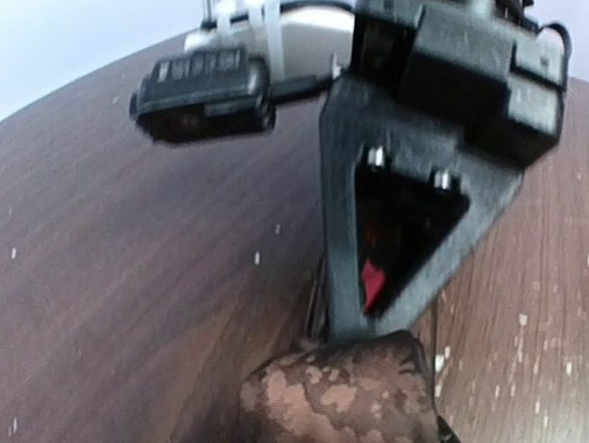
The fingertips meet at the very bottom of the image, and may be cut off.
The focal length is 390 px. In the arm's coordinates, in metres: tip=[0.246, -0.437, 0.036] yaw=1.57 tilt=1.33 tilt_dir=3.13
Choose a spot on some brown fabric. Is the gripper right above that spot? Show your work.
Brown fabric: at (339, 419)
Going straight down, the gripper lands at: (354, 435)
Offset right in the image ≈ -0.004 m
Offset up in the image ≈ -0.009 m, ignoring height (the point only appears above the landing spot because of the viewpoint)
Image right, in the arm's axes = (cos(yaw), sin(yaw)) = (cos(1.57), sin(1.57)) = (0.001, 1.000)
Image up, in the arm's axes = (-sin(yaw), cos(yaw)) = (-1.000, 0.001)
Move = offset right × image right + offset up × image up = -0.004 × (0.001, 1.000) + (-0.009) × (-1.000, 0.001) = (0.009, -0.004) m
Target = tip + move = (0.246, -0.437) + (0.009, -0.004) = (0.255, -0.441) m
Length of the move = √(0.009² + (-0.004)²) = 0.010 m
Lined up (within 0.02 m)? 0.010 < 0.02, so yes
